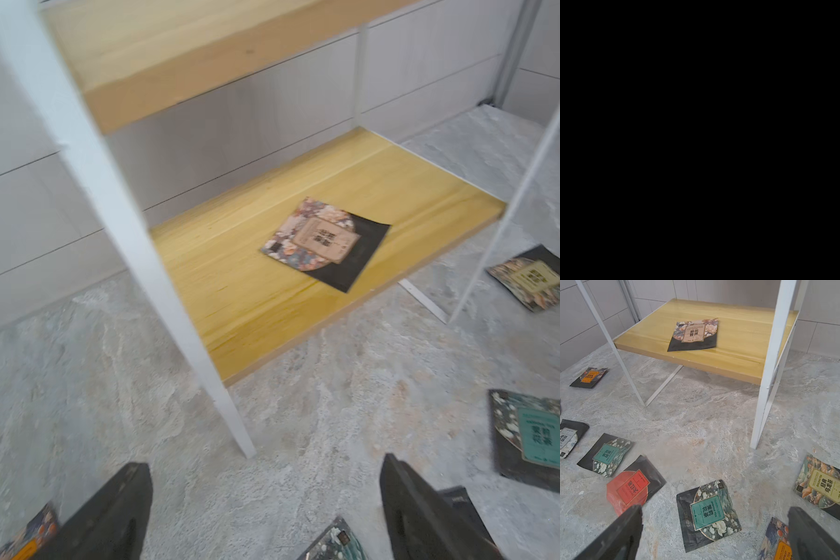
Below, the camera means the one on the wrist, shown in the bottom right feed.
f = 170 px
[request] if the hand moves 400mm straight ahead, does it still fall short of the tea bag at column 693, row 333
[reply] No
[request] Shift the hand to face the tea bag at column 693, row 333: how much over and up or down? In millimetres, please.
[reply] Left 38mm / up 72mm
